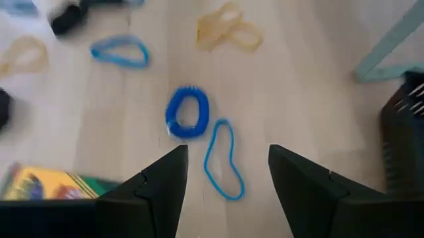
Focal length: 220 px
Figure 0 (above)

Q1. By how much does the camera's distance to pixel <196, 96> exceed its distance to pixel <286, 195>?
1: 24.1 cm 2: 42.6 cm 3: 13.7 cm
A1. 3

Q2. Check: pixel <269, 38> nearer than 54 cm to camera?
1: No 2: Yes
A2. 2

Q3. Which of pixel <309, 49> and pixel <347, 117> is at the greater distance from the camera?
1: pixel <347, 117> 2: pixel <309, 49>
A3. 2

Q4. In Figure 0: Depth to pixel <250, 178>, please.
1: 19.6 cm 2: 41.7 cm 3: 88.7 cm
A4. 1

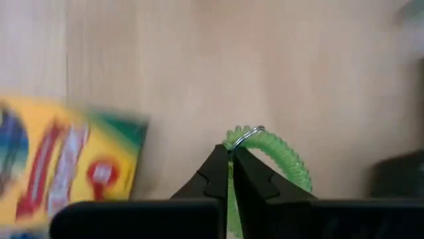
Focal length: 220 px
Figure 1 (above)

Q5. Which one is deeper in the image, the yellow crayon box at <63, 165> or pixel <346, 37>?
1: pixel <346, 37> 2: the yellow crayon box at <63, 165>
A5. 1

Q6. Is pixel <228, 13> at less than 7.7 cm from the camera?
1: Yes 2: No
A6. 2

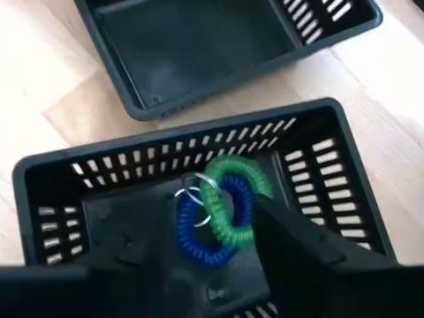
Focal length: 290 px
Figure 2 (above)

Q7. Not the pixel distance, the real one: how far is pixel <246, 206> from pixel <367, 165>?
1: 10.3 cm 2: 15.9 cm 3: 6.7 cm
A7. 1

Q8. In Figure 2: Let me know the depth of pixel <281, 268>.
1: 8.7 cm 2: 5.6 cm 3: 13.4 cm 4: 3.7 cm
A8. 1

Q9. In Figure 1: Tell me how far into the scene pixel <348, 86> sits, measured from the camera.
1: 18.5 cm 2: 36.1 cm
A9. 1

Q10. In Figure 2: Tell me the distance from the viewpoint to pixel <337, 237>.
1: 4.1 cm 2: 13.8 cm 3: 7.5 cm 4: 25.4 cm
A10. 3

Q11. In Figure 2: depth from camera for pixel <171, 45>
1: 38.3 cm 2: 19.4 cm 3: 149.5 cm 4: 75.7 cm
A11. 2

